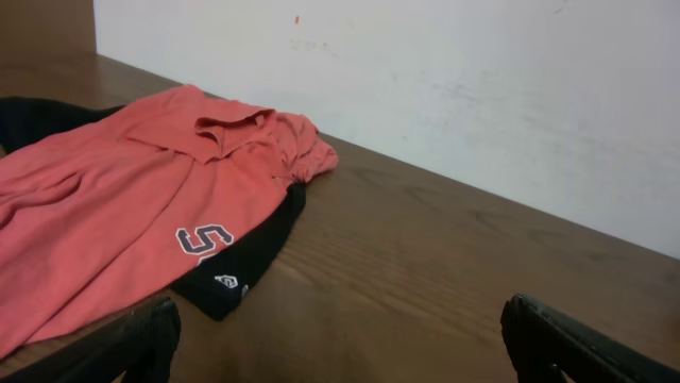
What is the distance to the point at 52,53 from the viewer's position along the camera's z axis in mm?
555

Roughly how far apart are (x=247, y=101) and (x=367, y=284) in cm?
42.5

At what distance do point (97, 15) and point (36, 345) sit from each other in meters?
0.60

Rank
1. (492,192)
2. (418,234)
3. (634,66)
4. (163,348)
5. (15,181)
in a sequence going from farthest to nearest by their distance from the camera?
1. (492,192)
2. (634,66)
3. (418,234)
4. (15,181)
5. (163,348)

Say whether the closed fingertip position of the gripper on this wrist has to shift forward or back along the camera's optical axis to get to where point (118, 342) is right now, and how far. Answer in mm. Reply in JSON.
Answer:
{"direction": "back", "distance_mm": 26}

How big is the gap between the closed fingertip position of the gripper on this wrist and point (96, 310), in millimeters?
223

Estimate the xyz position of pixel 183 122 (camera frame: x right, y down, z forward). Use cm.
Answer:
(-19.7, -8.5, 42.4)

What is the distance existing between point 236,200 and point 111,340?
310 mm

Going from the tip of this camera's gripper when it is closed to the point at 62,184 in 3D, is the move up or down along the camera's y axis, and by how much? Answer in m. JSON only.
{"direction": "up", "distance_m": 0.040}

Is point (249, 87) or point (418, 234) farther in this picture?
point (249, 87)

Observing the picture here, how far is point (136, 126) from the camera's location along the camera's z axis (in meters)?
0.42

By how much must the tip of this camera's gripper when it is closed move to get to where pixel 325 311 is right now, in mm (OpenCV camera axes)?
(-14, 71, 207)

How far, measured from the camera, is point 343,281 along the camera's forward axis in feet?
1.11

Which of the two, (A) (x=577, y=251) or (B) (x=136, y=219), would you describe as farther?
(A) (x=577, y=251)

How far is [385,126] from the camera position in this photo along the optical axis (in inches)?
23.64

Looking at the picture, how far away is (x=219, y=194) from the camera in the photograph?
0.37 meters

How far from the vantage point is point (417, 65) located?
54.5cm

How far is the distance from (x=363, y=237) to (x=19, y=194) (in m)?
0.32

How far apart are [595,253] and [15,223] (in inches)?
28.05

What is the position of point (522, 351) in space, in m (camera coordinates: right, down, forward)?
(0.045, 0.040, 0.086)

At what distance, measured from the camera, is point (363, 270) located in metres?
0.36

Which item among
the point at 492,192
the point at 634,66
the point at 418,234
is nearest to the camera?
the point at 418,234

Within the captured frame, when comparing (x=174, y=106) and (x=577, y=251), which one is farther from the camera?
(x=577, y=251)

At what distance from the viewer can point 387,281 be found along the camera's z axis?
1.170 feet

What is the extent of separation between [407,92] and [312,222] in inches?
11.60

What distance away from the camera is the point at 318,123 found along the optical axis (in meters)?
0.62

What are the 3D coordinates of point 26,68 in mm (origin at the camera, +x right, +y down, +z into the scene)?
(-467, -182, 504)
